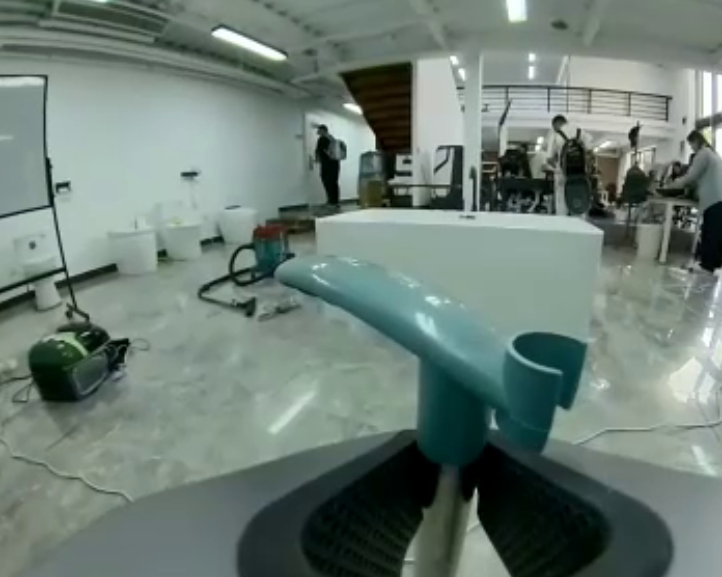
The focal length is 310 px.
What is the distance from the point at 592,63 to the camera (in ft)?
19.263

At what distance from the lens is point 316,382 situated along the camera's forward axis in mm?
1345

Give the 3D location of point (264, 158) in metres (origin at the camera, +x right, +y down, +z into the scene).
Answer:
(-1.842, -2.339, 5.660)

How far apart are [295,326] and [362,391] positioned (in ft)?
2.549

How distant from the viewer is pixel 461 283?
150.5cm

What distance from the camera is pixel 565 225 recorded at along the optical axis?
1.364m

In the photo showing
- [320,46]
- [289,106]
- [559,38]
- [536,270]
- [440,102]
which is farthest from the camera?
[289,106]

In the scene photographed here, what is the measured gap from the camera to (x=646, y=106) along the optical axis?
17.927ft

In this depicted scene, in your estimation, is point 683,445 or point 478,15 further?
point 478,15

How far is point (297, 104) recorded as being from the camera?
6.022m

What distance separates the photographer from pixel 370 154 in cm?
591.7

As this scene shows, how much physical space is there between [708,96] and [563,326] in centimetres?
955.6

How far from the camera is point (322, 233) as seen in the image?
69.38 inches

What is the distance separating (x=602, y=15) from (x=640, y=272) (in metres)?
2.952

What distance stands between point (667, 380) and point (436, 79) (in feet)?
17.886

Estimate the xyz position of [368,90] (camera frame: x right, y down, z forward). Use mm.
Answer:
(-22, -3591, 5215)

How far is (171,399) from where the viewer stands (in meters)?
1.285

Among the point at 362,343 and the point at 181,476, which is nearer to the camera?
the point at 181,476

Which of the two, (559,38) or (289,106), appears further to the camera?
(289,106)

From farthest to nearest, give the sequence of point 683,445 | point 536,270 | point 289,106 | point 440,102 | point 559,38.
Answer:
point 289,106
point 440,102
point 559,38
point 536,270
point 683,445

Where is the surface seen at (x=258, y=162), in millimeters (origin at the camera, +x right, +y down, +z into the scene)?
(-1914, -2216, 5555)

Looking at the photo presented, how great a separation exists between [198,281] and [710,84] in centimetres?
1137.7

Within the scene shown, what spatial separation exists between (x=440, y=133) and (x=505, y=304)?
15.081 feet
